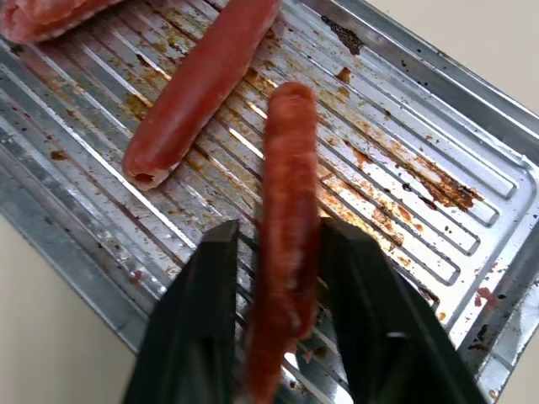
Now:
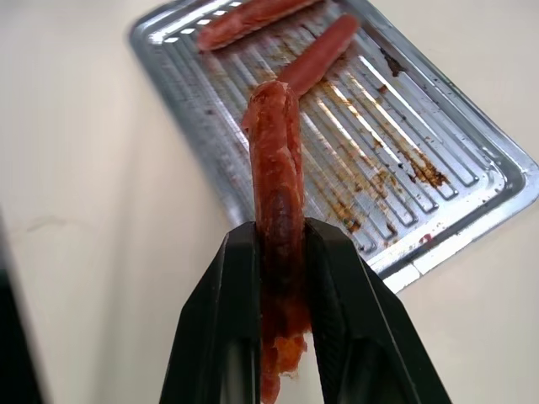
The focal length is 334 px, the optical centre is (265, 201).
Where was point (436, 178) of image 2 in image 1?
[462, 196]
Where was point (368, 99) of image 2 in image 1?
[327, 93]
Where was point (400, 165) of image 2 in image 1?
[406, 186]
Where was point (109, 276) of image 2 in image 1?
out of view
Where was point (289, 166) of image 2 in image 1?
moved
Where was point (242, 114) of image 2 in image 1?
[122, 149]
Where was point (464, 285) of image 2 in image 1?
out of view
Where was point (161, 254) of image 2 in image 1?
out of view
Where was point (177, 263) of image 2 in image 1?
out of view
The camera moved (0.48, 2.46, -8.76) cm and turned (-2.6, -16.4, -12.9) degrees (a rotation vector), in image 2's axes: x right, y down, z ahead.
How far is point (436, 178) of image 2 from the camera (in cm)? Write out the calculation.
Same point in image 1: (462, 196)
Lens distortion: small
Without the rotation = (462, 196) rotated by (2.6, 16.4, 12.9) degrees = (617, 246)
Shift in x = 617 − 436 = 181 px
Pixels from centre = 617 − 265 = 352 px
Depth = (focal length × move right − pixels from centre × move ahead) ÷ shift = (334 × 0.48 − 352 × (-8.76)) ÷ 181 = (160.32 − (-3083.52)) ÷ 181 = 3243.84 ÷ 181 = 17.9 cm
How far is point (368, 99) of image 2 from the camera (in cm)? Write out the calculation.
Same point in image 1: (327, 93)
Lens distortion: small
Without the rotation = (327, 93) rotated by (2.6, 16.4, 12.9) degrees = (465, 93)
Shift in x = 465 − 368 = 97 px
Pixels from centre = 465 − 265 = 200 px
Depth = (focal length × move right − pixels from centre × move ahead) ÷ shift = (334 × 0.48 − 200 × (-8.76)) ÷ 97 = (160.32 − (-1752)) ÷ 97 = 1912.32 ÷ 97 = 19.7 cm
